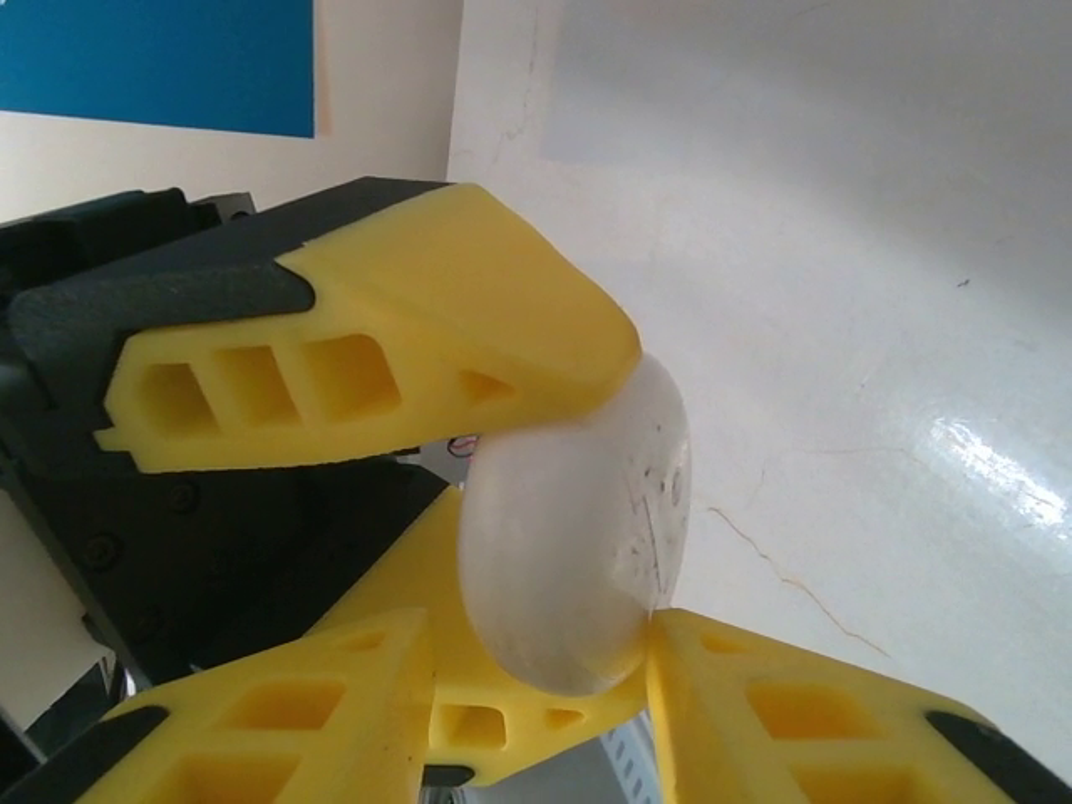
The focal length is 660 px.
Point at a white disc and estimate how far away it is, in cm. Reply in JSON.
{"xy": [575, 506], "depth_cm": 7.5}
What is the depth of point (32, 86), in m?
0.573
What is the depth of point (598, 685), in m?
0.082
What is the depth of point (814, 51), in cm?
21.9
